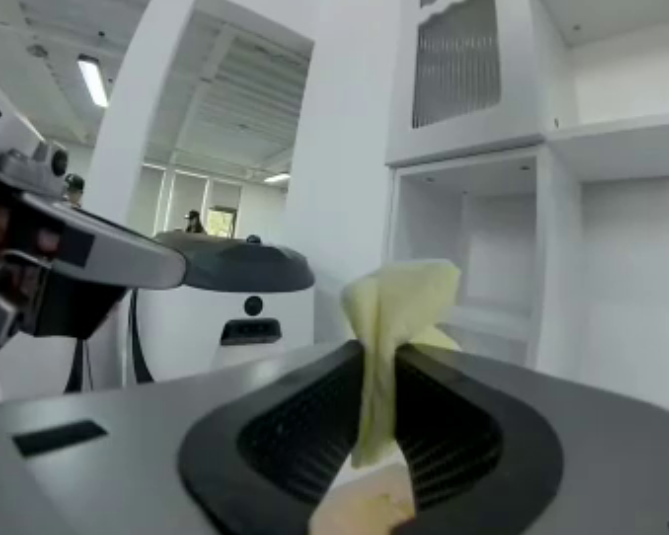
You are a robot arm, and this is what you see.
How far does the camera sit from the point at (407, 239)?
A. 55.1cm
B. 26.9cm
A. 55.1cm
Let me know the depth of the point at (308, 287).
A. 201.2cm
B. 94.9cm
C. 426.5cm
B. 94.9cm
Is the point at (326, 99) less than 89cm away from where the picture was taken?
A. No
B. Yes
A. No
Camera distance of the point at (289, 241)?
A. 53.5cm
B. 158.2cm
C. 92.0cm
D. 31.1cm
B. 158.2cm
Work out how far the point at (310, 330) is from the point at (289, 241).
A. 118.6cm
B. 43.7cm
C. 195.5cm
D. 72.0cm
D. 72.0cm
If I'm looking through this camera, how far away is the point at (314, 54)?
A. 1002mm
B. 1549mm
B. 1549mm
